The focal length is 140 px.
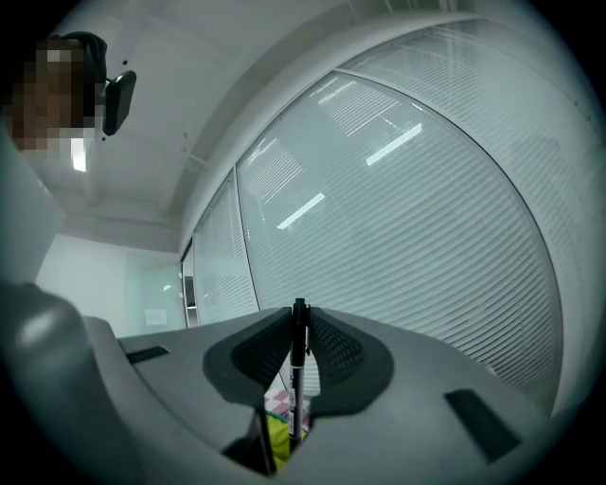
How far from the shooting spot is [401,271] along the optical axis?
13.93 inches

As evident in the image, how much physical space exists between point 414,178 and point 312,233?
393 mm

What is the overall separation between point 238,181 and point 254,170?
0.202m

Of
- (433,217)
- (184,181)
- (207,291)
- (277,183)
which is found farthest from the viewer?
(184,181)

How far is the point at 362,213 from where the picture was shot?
446 mm

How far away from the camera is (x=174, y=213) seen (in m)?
2.216

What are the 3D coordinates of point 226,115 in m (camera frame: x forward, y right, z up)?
(1.334, -0.989, 1.583)

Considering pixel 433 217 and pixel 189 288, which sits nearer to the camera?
pixel 433 217

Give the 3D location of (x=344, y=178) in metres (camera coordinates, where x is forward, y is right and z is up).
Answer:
(0.500, 0.146, 0.229)

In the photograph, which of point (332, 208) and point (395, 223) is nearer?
point (395, 223)

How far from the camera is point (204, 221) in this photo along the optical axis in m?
1.376

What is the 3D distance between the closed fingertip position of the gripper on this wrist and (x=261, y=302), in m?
0.629

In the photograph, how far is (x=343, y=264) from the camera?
1.510ft

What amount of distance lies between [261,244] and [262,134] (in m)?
0.865

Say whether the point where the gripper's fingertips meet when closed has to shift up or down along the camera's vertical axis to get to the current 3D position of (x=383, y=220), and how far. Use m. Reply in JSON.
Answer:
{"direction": "up", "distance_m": 0.113}

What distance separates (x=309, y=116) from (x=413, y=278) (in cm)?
92.3

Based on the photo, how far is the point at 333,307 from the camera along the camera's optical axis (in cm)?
45.2

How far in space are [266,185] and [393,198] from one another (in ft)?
2.141

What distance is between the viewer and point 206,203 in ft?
4.371

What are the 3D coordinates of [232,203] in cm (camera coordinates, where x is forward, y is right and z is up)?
(101.9, -55.8, 28.3)

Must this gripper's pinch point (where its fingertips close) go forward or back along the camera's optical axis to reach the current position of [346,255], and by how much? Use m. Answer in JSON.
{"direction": "forward", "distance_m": 0.353}

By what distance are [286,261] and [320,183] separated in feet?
1.175

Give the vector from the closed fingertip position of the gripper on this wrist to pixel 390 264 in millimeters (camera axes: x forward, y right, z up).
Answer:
(268, 254, -19)

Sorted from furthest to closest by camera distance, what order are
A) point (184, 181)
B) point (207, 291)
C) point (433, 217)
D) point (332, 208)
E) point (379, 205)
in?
point (184, 181)
point (207, 291)
point (332, 208)
point (379, 205)
point (433, 217)

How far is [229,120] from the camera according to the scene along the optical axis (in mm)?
1420

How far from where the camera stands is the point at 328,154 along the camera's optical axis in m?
0.557

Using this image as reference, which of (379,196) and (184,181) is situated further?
(184,181)
